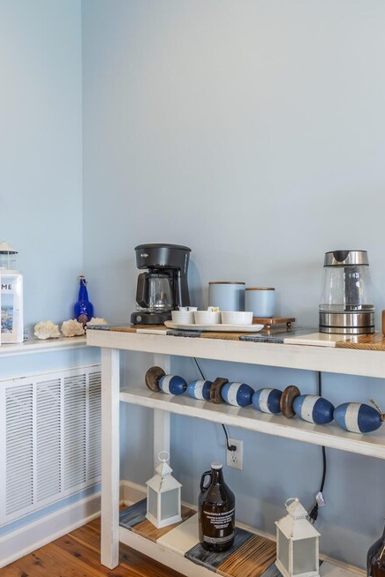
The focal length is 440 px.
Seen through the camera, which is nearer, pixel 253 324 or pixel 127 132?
pixel 253 324

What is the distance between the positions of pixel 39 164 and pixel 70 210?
0.27 meters

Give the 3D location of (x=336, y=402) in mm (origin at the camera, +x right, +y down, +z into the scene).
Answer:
(501, 397, 1487)

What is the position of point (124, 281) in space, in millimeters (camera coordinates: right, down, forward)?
(-346, -36, 2233)

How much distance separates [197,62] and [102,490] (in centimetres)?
182

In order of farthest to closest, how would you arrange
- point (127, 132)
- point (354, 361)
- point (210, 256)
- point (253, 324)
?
point (127, 132)
point (210, 256)
point (253, 324)
point (354, 361)

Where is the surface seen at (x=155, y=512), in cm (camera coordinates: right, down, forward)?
(-14, 87, 167)

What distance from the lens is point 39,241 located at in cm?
225

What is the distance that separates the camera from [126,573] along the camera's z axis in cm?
165

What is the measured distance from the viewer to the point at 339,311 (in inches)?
50.8

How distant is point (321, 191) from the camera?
1542 millimetres

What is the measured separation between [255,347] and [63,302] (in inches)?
54.9

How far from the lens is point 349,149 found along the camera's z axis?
148 cm

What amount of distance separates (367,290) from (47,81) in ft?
6.36

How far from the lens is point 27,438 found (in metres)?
1.83

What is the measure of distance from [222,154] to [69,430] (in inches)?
54.6

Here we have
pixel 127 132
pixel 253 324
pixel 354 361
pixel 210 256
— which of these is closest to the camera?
pixel 354 361

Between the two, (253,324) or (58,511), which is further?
(58,511)

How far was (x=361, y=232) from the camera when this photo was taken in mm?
1453

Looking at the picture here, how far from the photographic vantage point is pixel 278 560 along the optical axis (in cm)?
137

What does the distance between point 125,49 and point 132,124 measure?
383mm

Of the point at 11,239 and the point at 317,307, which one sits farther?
the point at 11,239

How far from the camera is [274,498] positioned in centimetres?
162
